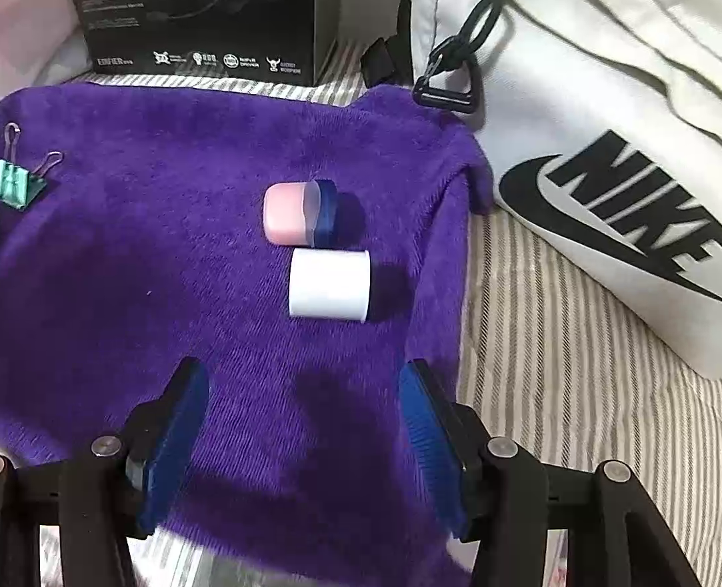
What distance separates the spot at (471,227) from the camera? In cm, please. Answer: approx. 22.2 centimetres
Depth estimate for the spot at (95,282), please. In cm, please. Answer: approx. 17.3 centimetres
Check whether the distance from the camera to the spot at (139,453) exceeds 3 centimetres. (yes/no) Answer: yes
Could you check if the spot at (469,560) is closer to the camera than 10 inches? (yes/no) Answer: yes
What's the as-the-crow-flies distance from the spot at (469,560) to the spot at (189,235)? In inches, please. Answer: approx. 7.7 inches
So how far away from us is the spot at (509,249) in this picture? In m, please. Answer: approx. 0.217 metres
